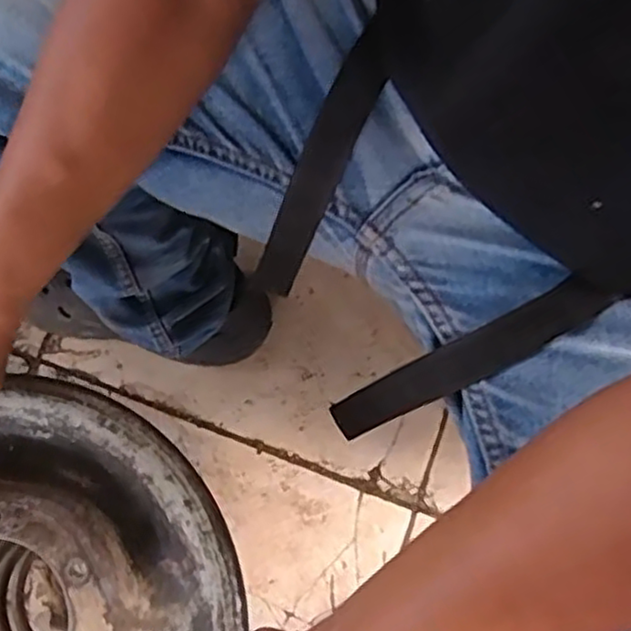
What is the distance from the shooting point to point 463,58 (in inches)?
11.80

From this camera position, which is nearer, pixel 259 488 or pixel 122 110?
pixel 122 110

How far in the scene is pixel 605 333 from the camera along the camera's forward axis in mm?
376

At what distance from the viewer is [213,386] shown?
0.71 metres

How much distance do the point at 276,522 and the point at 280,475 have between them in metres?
0.04

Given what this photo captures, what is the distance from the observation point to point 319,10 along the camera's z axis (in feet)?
1.30

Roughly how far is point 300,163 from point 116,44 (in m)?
0.12

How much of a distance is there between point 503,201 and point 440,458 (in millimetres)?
412

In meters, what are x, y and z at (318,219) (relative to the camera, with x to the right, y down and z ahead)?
(-0.003, -0.055, 0.419)

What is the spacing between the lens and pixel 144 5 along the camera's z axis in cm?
30.9

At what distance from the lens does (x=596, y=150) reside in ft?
0.96

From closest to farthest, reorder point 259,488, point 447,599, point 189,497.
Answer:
point 447,599, point 189,497, point 259,488

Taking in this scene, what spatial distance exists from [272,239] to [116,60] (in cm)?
15.7

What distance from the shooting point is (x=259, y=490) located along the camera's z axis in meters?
0.68

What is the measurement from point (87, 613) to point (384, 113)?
31.5 cm

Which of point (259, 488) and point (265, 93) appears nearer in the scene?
point (265, 93)

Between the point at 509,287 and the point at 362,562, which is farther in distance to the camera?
the point at 362,562

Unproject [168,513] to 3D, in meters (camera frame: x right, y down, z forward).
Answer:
(-0.083, 0.111, 0.376)

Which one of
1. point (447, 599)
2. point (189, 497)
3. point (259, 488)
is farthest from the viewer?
point (259, 488)

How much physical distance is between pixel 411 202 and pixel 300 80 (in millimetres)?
91

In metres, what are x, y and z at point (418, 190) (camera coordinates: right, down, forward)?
(0.050, -0.066, 0.403)

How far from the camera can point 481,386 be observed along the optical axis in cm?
39.1

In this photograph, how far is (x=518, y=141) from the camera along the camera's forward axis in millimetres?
318
